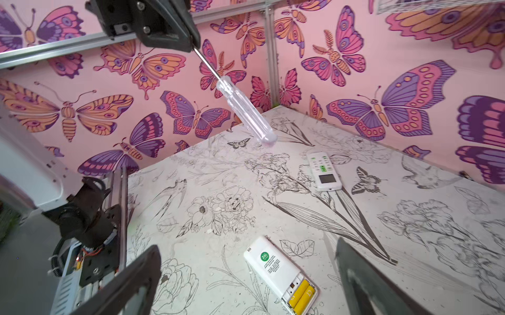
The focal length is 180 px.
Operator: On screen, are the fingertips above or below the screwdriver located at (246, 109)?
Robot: The fingertips appear below the screwdriver located at (246, 109) in the image.
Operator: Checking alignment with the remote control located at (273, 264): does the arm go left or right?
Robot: For the remote control located at (273, 264), it's right.
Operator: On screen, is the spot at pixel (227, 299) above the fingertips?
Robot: No.
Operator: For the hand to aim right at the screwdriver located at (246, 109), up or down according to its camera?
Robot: That's a move up.
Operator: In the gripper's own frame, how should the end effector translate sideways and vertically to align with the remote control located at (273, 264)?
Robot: The gripper should go 4.7 centimetres right and 21.7 centimetres down.
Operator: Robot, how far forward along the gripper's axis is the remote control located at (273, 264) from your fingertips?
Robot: About 13.5 centimetres.
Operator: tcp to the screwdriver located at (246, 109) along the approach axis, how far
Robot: 9.6 centimetres along the approach axis.
